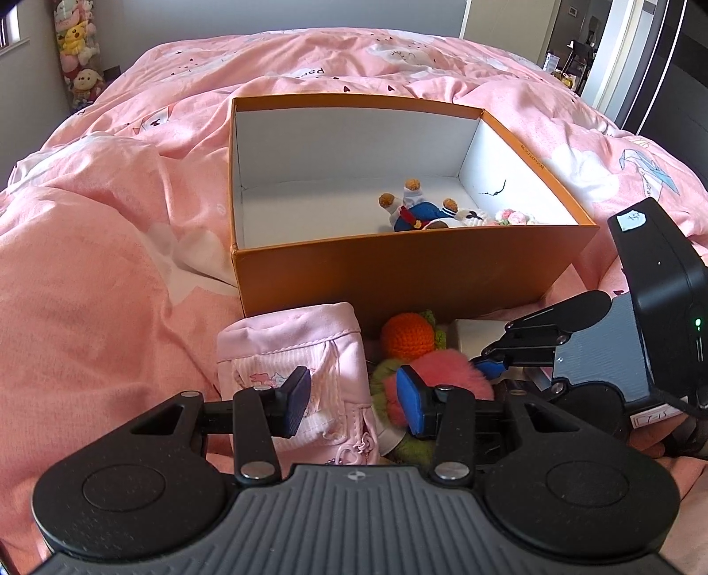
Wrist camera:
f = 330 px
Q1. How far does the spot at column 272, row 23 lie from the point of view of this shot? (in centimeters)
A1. about 141.4 cm

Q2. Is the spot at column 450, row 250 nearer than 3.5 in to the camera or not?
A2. no

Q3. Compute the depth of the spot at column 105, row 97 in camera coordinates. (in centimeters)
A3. about 56.5 cm

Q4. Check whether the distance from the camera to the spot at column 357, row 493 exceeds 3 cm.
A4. yes

